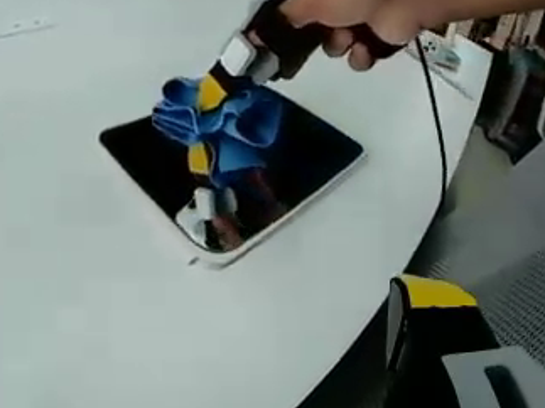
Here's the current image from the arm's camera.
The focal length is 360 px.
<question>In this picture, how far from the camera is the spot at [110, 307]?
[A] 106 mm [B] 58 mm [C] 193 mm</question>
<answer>[C] 193 mm</answer>
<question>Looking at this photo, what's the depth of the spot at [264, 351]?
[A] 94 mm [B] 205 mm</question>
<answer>[B] 205 mm</answer>
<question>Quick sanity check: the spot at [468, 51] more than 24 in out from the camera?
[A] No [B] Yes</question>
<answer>[B] Yes</answer>
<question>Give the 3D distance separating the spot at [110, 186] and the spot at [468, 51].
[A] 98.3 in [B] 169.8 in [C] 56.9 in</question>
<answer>[C] 56.9 in</answer>
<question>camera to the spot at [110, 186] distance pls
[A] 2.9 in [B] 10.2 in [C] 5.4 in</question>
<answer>[B] 10.2 in</answer>
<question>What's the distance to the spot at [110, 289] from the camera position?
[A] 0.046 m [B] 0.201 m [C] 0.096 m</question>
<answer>[B] 0.201 m</answer>
